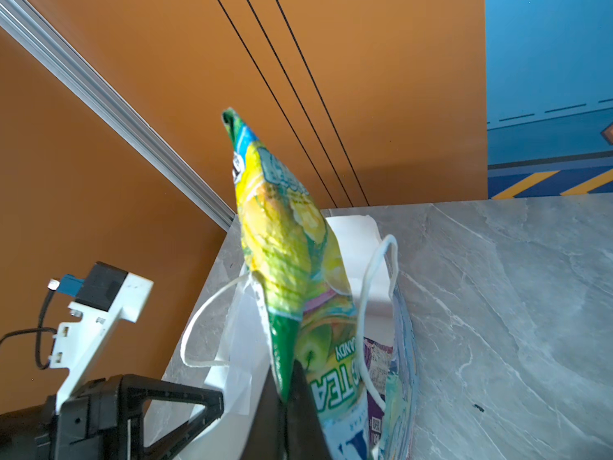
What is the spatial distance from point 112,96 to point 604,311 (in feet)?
2.71

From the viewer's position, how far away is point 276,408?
73mm

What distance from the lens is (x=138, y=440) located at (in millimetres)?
187

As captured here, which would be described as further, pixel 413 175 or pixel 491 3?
pixel 413 175

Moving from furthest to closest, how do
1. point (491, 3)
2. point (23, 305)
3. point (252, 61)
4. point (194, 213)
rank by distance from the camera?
point (194, 213) > point (23, 305) > point (252, 61) > point (491, 3)

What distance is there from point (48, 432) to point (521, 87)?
52.1 cm

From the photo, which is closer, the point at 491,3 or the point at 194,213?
the point at 491,3

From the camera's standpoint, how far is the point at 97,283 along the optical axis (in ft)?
0.67

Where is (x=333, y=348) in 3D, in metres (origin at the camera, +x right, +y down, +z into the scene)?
(0.009, 0.038, 0.098)

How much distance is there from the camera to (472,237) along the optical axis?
470 millimetres

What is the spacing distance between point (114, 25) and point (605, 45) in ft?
2.02

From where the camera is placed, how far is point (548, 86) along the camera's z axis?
0.33 meters

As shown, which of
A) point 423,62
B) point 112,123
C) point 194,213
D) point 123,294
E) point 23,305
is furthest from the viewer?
point 194,213

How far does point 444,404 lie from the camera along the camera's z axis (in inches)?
14.83

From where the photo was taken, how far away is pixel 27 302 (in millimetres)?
431

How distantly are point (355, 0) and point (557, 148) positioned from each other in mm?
321

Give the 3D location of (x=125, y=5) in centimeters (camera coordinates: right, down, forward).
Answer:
(-26.3, -30.3, 36.9)

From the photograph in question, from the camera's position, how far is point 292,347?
7.8 cm

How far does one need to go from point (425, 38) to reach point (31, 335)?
71.2 cm

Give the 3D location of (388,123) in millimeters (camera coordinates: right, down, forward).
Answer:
(122, -151, 422)

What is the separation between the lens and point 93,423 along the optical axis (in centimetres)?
16.5

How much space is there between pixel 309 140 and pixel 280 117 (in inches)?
2.50

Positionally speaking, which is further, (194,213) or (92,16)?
(194,213)
